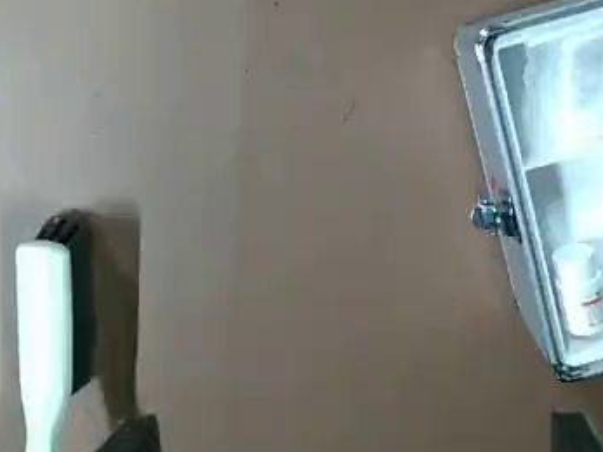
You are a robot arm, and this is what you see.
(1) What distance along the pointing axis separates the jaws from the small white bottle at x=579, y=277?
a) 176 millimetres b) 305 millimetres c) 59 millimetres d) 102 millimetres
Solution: b
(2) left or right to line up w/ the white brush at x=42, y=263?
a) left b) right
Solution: a
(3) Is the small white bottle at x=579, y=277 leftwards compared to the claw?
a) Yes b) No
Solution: b
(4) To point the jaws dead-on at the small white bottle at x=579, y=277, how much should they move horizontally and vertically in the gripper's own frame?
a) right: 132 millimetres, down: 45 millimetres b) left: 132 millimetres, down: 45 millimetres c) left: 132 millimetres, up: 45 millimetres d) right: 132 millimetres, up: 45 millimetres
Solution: a
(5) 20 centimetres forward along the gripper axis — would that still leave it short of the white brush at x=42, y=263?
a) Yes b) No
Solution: a
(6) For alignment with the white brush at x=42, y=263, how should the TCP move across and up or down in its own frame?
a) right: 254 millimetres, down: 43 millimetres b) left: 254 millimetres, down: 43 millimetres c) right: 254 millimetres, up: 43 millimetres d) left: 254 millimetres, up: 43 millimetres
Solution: b
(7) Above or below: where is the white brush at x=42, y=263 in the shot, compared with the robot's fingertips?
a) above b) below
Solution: a
